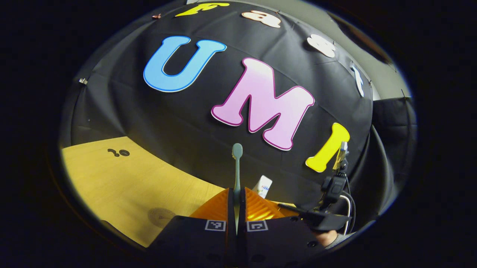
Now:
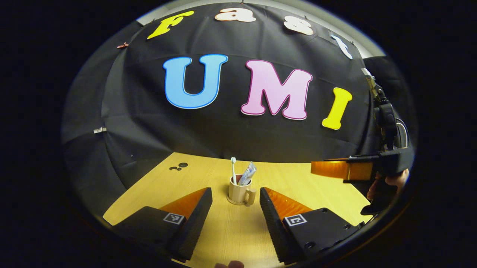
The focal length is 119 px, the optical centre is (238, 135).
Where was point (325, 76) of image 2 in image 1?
[329, 106]
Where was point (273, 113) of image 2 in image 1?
[251, 130]
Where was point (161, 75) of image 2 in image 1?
[155, 48]
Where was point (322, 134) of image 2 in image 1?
[301, 174]
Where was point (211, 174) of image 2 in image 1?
[148, 176]
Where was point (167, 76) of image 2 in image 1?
[158, 50]
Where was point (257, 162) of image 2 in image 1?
[211, 183]
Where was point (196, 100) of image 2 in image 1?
[167, 82]
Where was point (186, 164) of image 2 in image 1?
[128, 154]
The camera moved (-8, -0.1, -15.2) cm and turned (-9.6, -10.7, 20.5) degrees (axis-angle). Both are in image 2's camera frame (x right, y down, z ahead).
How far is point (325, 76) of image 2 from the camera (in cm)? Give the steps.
In image 1: (329, 106)
Lens distortion: too large to triangulate
Estimated depth ~ 47.7 cm
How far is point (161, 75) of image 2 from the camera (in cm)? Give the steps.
In image 1: (155, 48)
Lens distortion: too large to triangulate
Estimated depth ~ 47.0 cm
